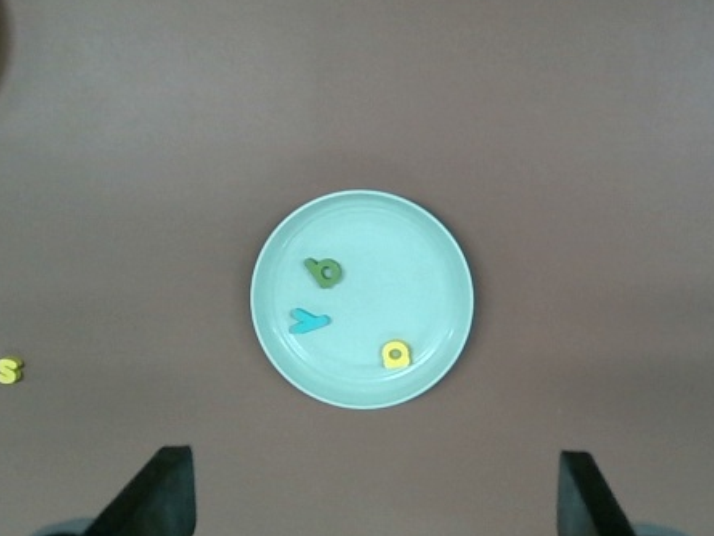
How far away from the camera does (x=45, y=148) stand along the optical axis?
59.6 centimetres

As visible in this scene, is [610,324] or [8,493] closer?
[610,324]

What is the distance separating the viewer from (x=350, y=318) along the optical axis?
0.581 metres

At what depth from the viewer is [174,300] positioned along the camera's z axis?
1.985 feet

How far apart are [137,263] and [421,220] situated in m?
0.270

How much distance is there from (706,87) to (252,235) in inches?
16.90

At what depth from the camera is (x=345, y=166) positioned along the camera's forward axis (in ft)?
1.848

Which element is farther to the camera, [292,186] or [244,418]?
[244,418]

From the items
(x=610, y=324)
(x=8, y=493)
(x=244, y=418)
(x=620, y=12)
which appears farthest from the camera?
(x=8, y=493)

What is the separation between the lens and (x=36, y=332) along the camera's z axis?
628mm

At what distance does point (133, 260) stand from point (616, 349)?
0.458 m

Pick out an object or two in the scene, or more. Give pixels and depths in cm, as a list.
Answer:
- pale mint-green plate (435, 260): 55.8 cm

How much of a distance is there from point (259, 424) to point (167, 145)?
0.904 ft

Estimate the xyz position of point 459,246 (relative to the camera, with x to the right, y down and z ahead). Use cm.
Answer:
(9.4, -2.0, 56.1)

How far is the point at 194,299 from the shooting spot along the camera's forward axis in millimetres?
602

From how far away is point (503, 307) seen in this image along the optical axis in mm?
566

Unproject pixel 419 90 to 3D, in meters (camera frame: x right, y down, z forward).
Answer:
(0.056, -0.158, 0.543)

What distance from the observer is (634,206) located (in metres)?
0.535
